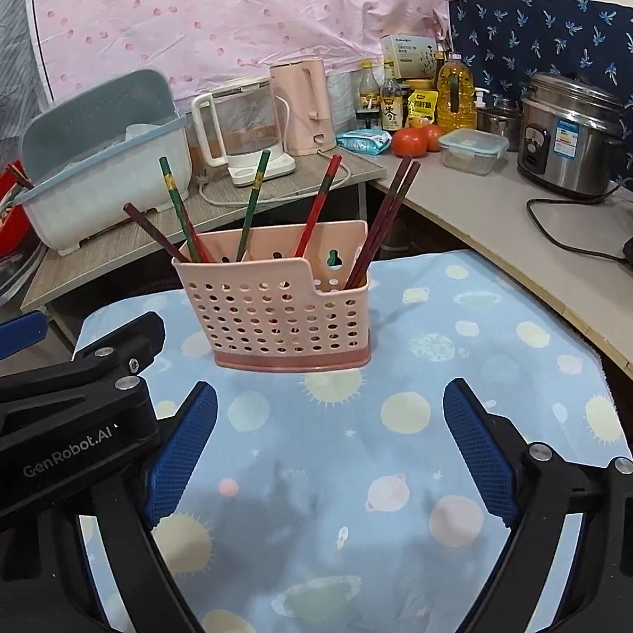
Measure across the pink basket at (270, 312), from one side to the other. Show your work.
True span: about 15.9 cm
Edges: (268, 227), (278, 371)
Span in pixels = sqrt((278 - 268)^2 + (371 - 227)^2) = 144 px
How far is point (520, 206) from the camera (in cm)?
54.2
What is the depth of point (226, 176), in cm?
71.1
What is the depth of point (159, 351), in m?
0.129
